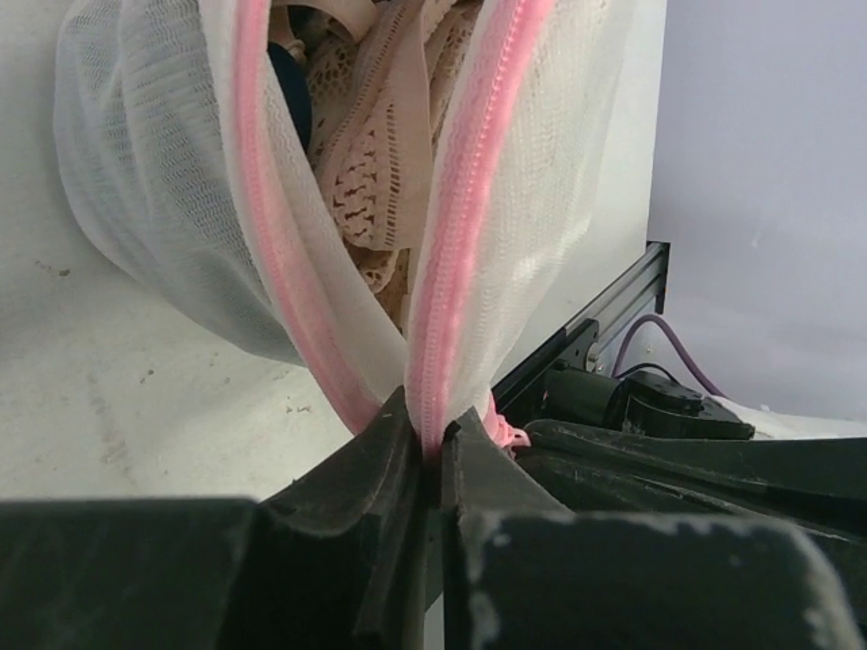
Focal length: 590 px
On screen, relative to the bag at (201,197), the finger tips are lower.
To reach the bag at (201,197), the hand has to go left.
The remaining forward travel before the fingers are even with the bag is 4 cm.
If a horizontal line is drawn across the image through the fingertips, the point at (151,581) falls below it.
